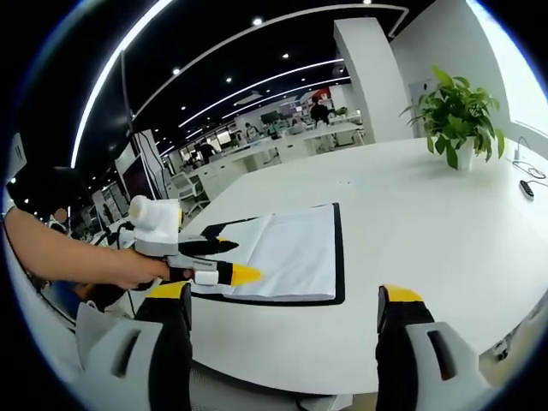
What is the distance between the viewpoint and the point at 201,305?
0.312 m

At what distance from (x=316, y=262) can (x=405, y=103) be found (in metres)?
3.026

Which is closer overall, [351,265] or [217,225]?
[351,265]

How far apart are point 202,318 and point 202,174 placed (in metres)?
3.006

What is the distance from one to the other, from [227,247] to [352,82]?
332.8cm

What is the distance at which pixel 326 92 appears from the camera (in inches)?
213.01

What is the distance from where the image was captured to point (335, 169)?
77.5cm

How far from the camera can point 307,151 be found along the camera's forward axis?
8.164ft

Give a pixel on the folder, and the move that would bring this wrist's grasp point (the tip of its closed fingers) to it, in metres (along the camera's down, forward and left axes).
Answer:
(294, 243), offset (0.012, 0.259, -0.025)

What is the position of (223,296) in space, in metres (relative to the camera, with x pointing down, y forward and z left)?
(0.177, 0.322, 0.118)

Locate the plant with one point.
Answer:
(457, 107)

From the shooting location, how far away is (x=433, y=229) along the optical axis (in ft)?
0.897

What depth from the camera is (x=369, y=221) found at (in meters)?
0.383

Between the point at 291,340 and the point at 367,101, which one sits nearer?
the point at 291,340

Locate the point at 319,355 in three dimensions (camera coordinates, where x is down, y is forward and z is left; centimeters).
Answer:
(18.9, 17.3, -5.0)

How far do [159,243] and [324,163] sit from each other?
852 millimetres

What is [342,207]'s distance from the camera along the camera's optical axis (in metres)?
0.475

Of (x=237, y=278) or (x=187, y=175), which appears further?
(x=187, y=175)

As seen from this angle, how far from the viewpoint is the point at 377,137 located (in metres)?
2.343
